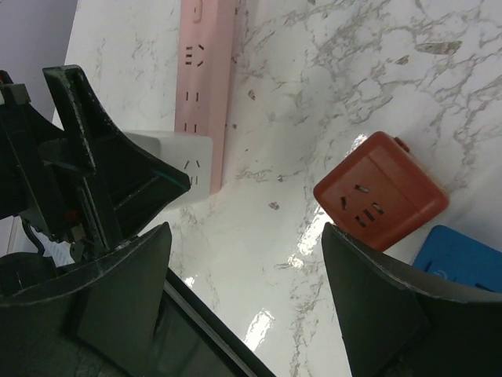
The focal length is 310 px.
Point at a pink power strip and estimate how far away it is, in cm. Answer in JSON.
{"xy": [206, 27], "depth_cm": 25.4}
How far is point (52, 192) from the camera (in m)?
0.167
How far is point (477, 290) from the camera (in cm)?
7.2
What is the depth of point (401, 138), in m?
0.217
